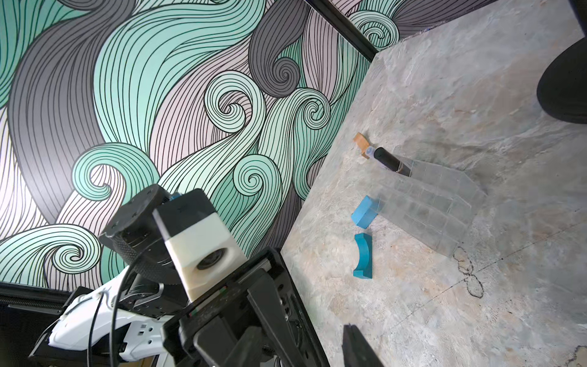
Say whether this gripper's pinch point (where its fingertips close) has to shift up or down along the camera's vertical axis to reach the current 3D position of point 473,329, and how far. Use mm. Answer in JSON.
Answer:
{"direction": "down", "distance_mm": 110}

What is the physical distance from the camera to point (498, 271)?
9.28 inches

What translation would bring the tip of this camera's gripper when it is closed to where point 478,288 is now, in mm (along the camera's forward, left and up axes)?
(150, -215, -69)

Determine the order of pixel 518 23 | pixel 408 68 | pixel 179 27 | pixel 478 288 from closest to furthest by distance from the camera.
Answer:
pixel 478 288
pixel 518 23
pixel 408 68
pixel 179 27

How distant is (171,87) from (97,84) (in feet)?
0.49

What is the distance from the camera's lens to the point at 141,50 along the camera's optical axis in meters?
0.49

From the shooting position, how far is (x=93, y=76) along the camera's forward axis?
18.34 inches

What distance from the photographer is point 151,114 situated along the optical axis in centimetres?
52.3

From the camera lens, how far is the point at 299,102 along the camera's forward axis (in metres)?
0.66

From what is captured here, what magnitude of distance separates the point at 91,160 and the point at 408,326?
0.73 metres

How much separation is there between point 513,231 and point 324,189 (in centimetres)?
40.4

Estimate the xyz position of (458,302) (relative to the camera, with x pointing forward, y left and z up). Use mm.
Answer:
(257, -200, -141)

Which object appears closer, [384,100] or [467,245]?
[467,245]

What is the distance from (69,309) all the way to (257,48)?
2.118 ft

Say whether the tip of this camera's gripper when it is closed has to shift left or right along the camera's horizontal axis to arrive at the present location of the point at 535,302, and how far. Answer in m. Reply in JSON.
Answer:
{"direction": "right", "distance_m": 0.238}

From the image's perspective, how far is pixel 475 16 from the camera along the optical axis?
1.168 ft

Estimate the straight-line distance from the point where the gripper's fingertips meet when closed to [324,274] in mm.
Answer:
409

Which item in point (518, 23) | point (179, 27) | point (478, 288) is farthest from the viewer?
point (179, 27)

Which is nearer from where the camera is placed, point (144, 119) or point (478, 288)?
point (478, 288)

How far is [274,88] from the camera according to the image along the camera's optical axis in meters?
0.62

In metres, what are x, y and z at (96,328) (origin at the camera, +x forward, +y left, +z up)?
(0.307, 0.302, -0.204)

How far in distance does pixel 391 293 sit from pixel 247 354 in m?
0.32

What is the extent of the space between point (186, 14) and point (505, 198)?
2.334ft

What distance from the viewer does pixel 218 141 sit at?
59.6 cm

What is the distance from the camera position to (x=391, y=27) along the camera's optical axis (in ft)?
1.87

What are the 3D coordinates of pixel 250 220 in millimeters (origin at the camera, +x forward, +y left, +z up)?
(698, 163, -123)

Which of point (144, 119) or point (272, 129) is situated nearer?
point (144, 119)
